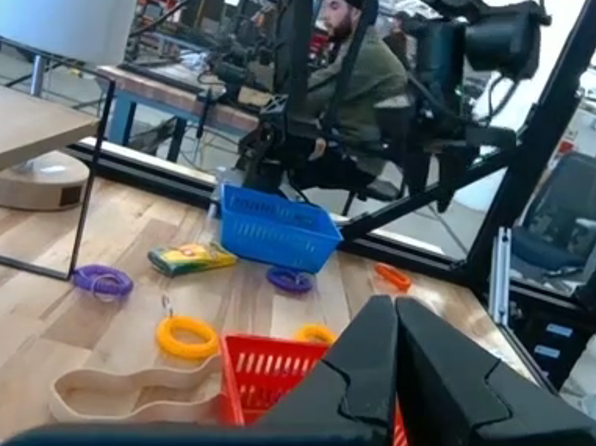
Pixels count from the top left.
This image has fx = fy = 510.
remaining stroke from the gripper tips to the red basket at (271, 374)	8.3 inches
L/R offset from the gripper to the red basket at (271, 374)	Left: 2.5 inches
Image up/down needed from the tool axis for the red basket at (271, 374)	Down
